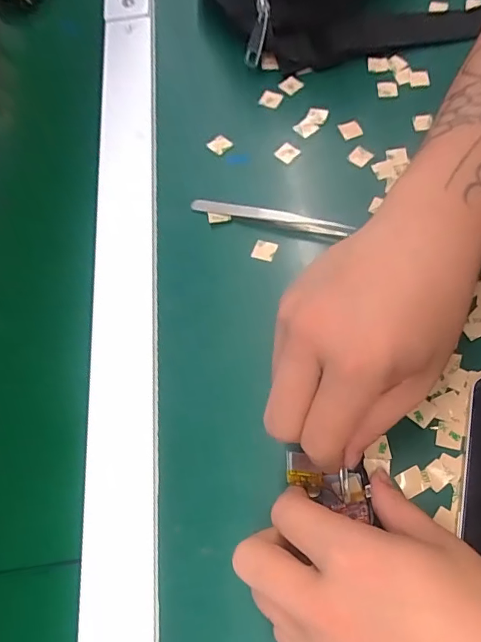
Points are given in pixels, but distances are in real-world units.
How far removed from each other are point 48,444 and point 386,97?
2.890ft

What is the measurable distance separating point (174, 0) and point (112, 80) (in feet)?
0.406

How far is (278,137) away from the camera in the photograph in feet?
1.351

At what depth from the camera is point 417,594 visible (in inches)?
5.36

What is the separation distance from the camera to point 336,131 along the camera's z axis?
0.405m

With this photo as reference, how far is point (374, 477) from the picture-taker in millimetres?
220

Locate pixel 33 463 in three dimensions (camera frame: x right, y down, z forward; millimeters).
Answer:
(-401, 312, 992)

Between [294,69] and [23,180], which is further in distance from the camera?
[23,180]

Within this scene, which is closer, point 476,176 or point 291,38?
point 476,176

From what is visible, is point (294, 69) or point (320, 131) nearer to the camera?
point (320, 131)

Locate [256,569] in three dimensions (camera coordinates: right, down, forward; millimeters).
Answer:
(6, 105, 173)

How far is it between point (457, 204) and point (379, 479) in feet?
0.449

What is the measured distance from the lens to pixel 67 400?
100.8 centimetres

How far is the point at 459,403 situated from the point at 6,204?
769 mm

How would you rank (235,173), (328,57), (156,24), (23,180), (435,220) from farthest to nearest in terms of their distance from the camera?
1. (23,180)
2. (156,24)
3. (328,57)
4. (235,173)
5. (435,220)

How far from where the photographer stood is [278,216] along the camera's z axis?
1.157 ft

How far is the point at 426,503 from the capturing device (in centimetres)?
21.7

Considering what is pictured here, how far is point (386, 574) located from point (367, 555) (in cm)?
1.0

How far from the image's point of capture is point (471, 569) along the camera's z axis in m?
0.148

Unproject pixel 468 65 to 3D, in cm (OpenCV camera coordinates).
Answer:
(13.6, -13.6, 29.3)

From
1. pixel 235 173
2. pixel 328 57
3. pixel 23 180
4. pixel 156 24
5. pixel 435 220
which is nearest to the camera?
pixel 435 220

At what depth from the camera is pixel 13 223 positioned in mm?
865
